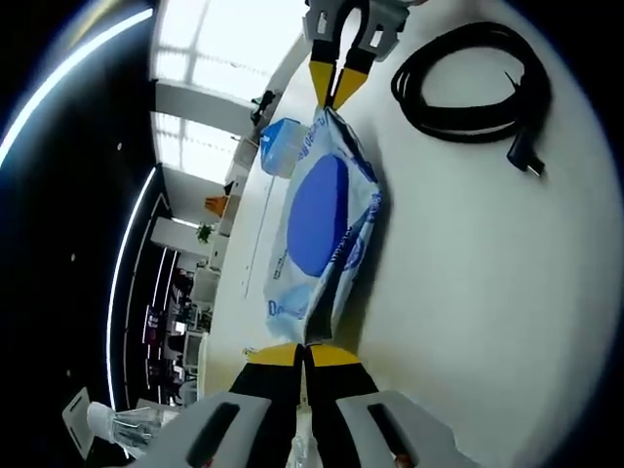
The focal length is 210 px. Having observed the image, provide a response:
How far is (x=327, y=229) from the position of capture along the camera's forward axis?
0.15m

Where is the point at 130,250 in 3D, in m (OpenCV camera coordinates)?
(-3.624, 0.053, 3.045)

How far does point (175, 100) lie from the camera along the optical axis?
196.6 cm

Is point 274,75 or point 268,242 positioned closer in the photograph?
point 268,242

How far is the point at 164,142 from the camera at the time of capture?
9.384 feet

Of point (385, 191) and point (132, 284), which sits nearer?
point (385, 191)

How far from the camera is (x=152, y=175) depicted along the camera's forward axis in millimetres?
3277

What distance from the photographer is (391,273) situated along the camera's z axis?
0.11 m

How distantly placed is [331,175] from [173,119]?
12.244 feet

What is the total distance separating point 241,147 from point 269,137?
251.4 cm

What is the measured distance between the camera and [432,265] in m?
0.09

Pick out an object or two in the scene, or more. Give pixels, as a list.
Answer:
- white table (487,292)
- cable (468,83)

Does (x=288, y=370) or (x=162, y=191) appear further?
(x=162, y=191)

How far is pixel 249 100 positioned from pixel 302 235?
2.87 metres

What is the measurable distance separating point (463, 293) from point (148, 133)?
14.463ft

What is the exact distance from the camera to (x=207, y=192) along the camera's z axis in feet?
13.98

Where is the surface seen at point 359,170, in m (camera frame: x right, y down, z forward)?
(0.035, -0.053, 0.131)

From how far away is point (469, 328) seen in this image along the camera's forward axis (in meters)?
0.06
